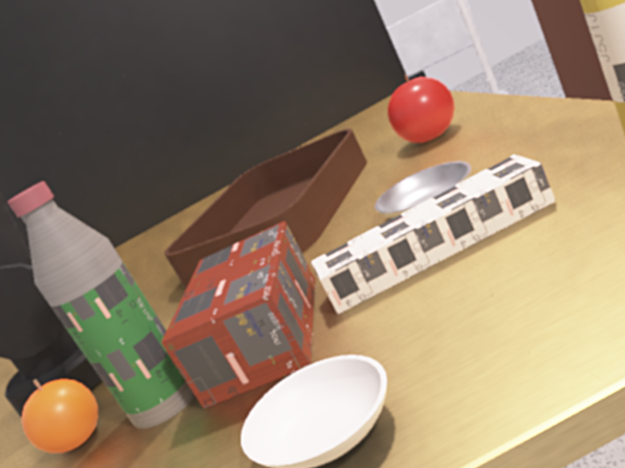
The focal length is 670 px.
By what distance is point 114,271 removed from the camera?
49.1 centimetres

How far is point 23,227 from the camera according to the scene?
3.878ft

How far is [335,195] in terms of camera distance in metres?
0.797

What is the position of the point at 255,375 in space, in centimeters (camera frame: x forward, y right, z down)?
(48.7, -4.3, 10.5)

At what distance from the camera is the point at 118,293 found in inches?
19.25

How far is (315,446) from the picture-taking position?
0.387m

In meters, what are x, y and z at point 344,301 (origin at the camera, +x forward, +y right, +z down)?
(0.537, 0.025, 0.055)

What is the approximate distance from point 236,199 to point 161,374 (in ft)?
1.582

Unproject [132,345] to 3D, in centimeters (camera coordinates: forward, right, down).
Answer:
(49.3, -13.7, 8.5)

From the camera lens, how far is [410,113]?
832 mm

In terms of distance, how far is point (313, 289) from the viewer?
601mm

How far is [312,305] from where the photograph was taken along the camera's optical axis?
0.570 meters

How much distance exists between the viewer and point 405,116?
83.6 cm

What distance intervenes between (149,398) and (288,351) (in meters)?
0.120
